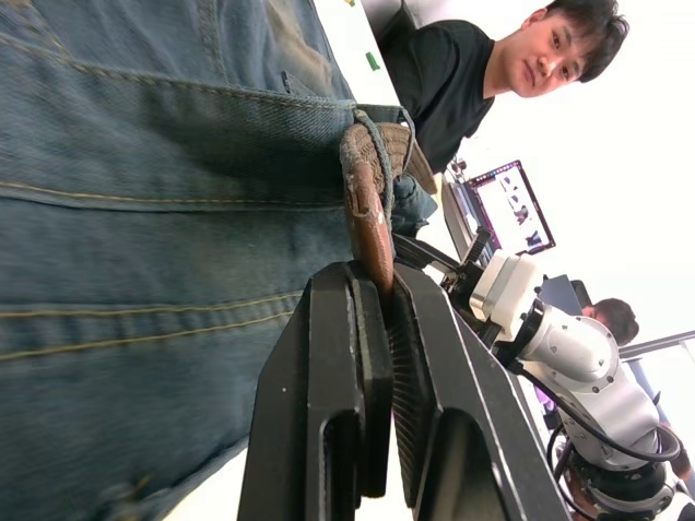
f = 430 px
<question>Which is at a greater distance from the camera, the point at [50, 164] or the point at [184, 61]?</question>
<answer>the point at [184, 61]</answer>
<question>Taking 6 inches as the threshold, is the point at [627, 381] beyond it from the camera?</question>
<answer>yep</answer>
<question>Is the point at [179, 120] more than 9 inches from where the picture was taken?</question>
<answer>nope</answer>
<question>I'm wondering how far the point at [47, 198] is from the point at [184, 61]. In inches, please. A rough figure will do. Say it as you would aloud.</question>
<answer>three inches</answer>
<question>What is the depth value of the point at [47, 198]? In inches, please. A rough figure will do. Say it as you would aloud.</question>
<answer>four inches</answer>
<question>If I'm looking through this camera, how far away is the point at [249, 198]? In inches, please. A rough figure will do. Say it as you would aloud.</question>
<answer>six inches</answer>
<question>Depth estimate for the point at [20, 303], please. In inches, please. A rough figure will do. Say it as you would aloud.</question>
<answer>four inches</answer>
